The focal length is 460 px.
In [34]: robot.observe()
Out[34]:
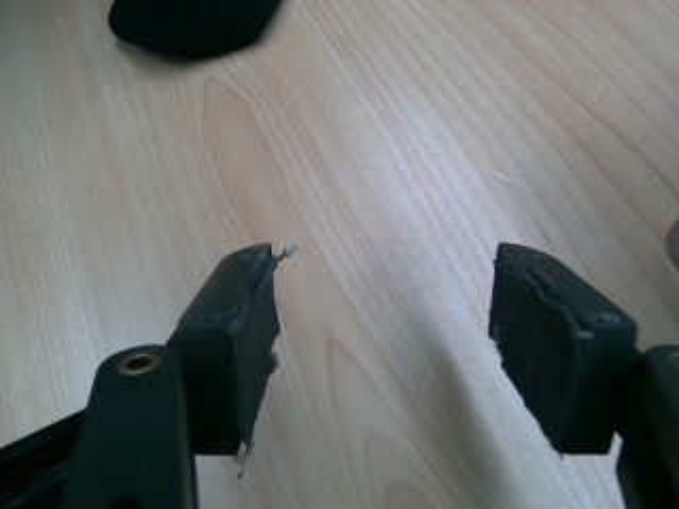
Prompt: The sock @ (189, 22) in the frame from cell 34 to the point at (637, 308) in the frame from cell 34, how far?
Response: 0.207 m

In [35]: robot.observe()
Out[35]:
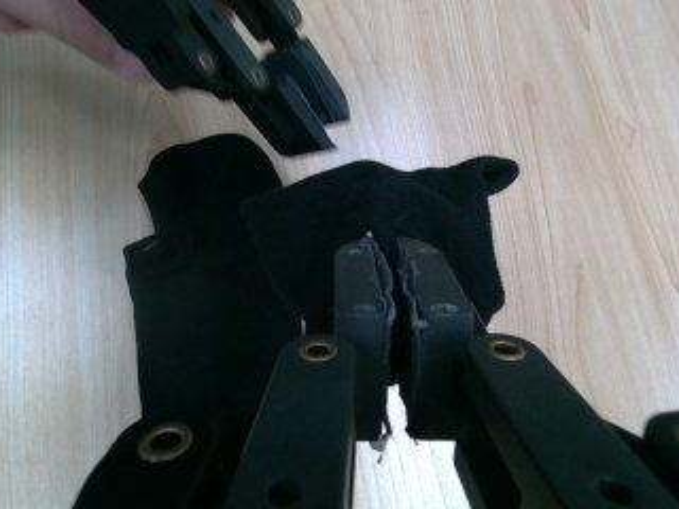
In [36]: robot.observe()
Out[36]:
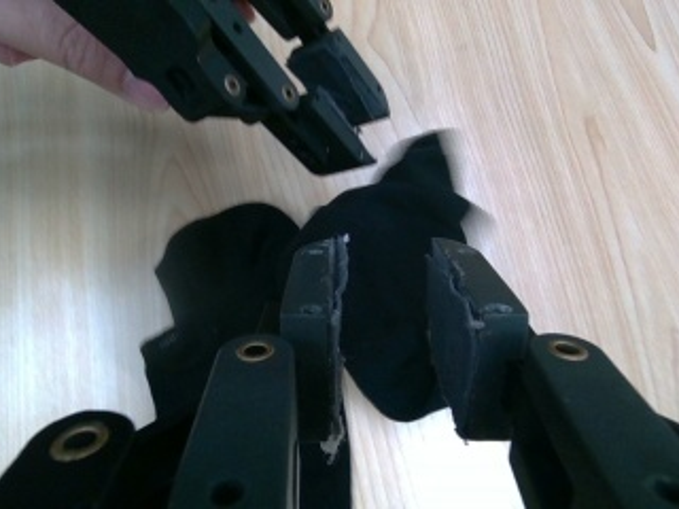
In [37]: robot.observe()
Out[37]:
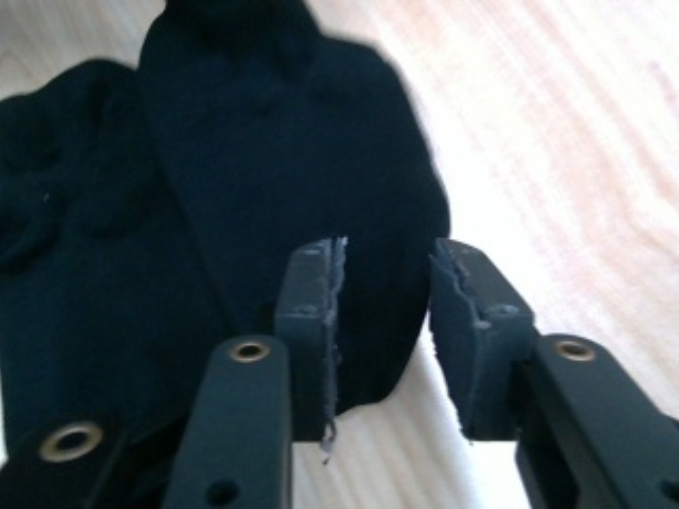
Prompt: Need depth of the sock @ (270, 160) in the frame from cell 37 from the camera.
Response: 0.162 m

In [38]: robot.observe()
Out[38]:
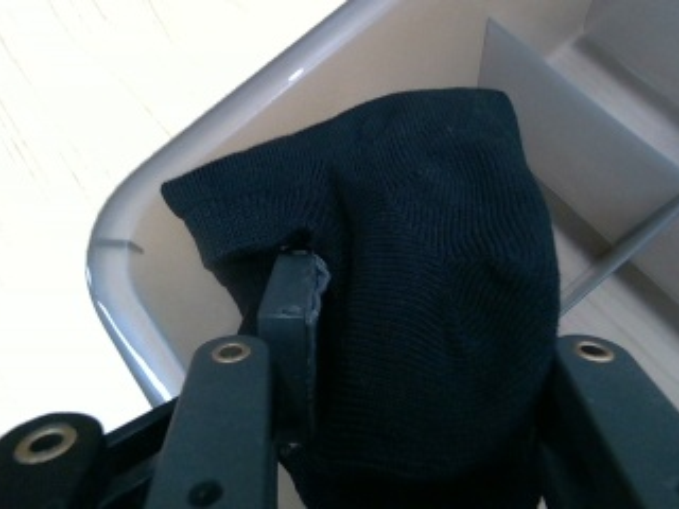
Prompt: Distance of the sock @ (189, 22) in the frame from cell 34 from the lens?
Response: 0.202 m

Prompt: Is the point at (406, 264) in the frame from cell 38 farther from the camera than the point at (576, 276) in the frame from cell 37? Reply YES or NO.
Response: NO

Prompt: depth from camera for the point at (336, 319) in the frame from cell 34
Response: 0.155 m

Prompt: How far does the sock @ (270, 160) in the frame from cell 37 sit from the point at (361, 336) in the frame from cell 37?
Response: 0.075 m

